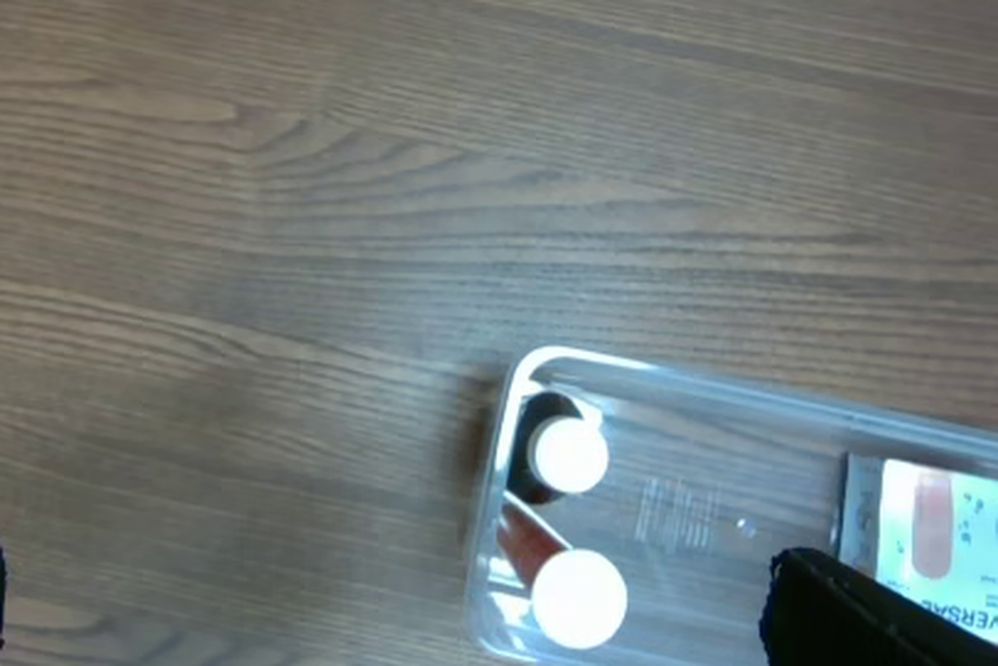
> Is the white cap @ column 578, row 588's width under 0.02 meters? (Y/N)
N
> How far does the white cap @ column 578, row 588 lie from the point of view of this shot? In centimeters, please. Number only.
28.7
